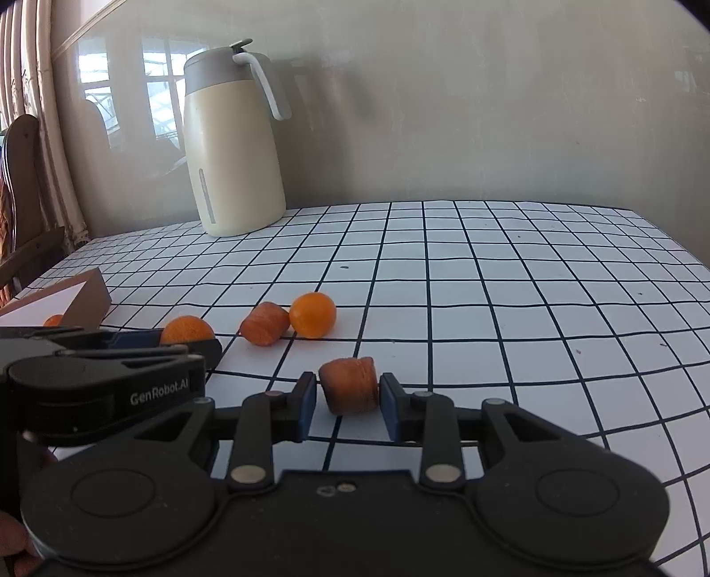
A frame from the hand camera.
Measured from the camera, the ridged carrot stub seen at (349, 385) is 5.5 inches away.
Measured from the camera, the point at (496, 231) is 13.9 inches away.
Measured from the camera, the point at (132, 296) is 13.0 inches away.
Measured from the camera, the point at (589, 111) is 14.1 inches away.
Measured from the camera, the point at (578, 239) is 12.5 inches away.
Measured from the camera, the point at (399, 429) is 3.8 inches away.
